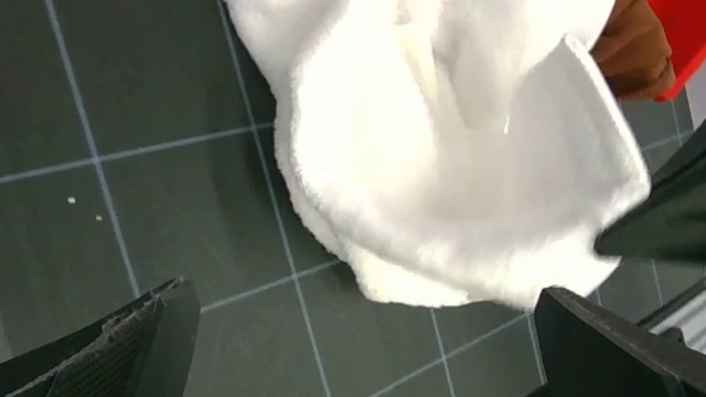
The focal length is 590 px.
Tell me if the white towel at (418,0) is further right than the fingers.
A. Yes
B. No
A

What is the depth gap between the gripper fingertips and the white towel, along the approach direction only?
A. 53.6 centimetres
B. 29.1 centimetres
B

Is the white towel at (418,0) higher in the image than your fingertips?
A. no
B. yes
B

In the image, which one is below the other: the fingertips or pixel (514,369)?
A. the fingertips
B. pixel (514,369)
B

